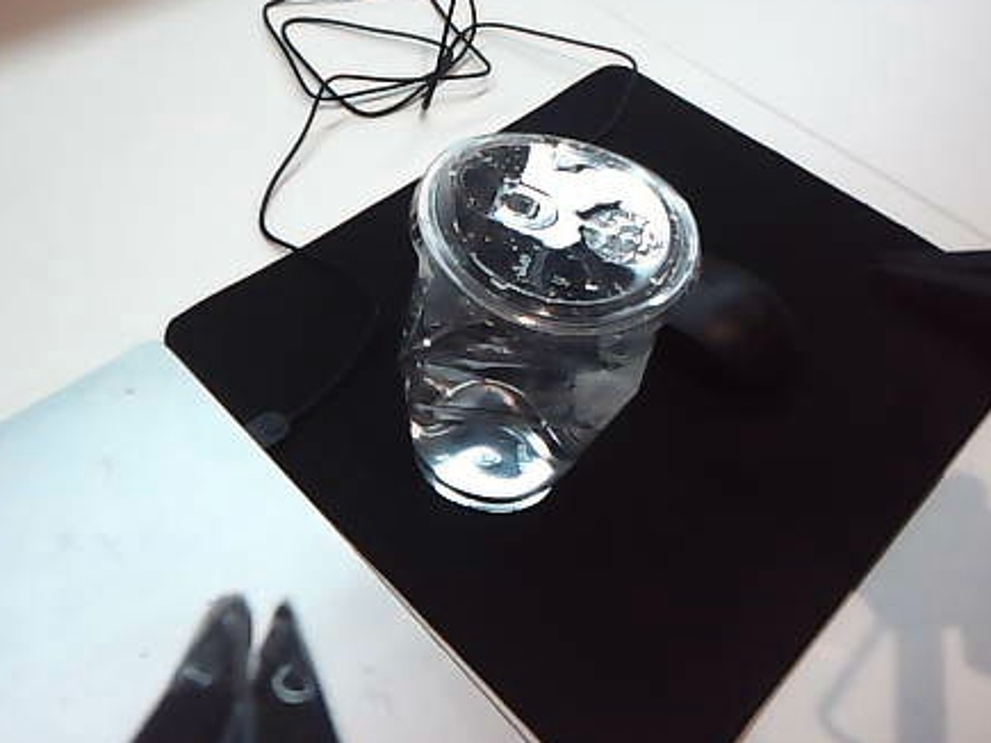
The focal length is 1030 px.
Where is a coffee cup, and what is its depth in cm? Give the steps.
Pixel: (534, 338)
Edges: (408, 316), (656, 332)
Size in the image = √((656 − 408)² + (332 − 316)²) = 249 px
True size ≈ 8.6 cm
Distance = focal length × true size ÷ size in the image = 1030 × 8.6 ÷ 249 = 35.6 cm
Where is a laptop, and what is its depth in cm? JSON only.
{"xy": [23, 591], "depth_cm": 37.6}
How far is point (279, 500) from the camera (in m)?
0.410
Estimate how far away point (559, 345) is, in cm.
34.2
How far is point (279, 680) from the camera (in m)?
0.360
